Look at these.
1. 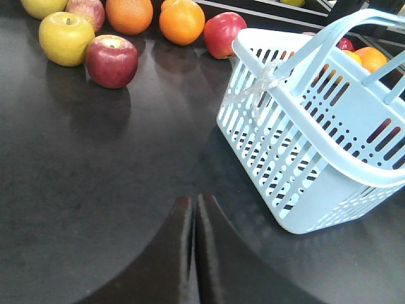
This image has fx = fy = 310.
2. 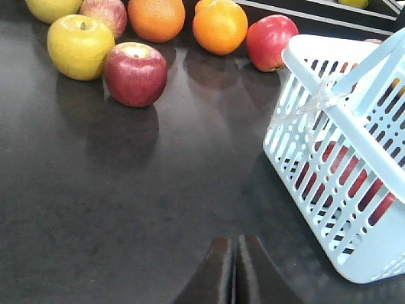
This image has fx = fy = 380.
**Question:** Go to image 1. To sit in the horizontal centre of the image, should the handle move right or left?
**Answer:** left

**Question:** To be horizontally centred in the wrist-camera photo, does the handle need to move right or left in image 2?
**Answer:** left

